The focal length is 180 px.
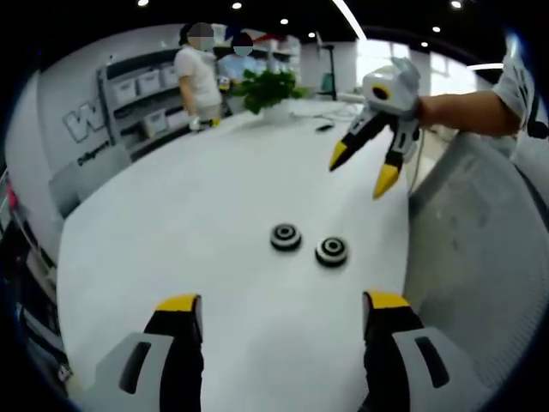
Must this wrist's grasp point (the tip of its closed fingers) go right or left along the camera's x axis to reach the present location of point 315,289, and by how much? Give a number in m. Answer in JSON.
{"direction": "right", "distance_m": 0.039}

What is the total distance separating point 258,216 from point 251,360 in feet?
0.727

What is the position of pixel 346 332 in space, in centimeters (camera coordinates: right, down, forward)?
(7.0, 12.7, 15.0)

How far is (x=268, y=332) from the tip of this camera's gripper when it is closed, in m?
0.084

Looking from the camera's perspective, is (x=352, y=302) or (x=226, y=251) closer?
(x=352, y=302)

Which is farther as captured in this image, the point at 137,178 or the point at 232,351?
the point at 137,178

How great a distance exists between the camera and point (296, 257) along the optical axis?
9.26 inches

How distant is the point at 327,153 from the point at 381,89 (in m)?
0.328

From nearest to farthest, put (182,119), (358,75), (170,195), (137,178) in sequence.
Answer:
(170,195) → (137,178) → (182,119) → (358,75)

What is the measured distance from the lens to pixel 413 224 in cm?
28.1

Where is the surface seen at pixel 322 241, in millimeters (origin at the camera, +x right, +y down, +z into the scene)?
(57, 40, 229)

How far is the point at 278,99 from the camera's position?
2.385 feet

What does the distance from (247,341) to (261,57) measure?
395.8 centimetres

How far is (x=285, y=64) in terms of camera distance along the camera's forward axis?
3.022m

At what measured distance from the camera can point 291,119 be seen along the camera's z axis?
2.980 feet

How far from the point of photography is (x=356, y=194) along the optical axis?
12.96 inches

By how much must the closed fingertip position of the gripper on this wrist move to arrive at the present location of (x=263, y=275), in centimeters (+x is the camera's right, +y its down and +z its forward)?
(-2.3, 2.2, 10.3)

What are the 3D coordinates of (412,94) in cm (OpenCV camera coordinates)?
(17.0, -14.8, 15.0)

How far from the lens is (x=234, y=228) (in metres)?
0.289

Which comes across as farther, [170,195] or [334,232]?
[170,195]

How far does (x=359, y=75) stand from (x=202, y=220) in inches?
207.60

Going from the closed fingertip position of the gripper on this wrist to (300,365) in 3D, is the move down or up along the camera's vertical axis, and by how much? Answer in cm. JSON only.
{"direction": "down", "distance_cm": 9.1}

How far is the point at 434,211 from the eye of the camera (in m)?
0.244

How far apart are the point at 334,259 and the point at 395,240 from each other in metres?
0.114

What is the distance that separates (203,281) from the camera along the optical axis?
0.215 metres

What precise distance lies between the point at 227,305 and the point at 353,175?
1.182ft

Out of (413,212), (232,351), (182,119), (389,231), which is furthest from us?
(182,119)
